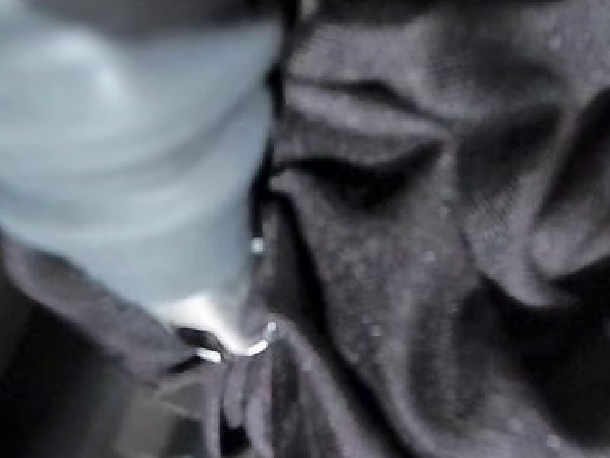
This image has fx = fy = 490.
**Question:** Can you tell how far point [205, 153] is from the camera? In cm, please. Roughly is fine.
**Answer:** Maybe 8 centimeters.

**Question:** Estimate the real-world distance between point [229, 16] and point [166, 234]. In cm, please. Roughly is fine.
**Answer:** roughly 3 centimeters

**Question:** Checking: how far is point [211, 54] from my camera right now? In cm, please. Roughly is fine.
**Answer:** Roughly 7 centimeters from the viewpoint.

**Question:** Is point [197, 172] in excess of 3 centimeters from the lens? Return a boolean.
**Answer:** true

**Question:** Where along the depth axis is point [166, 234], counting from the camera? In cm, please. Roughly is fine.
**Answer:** Roughly 8 centimeters.

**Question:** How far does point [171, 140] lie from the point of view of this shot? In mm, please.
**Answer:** Roughly 70 millimeters.

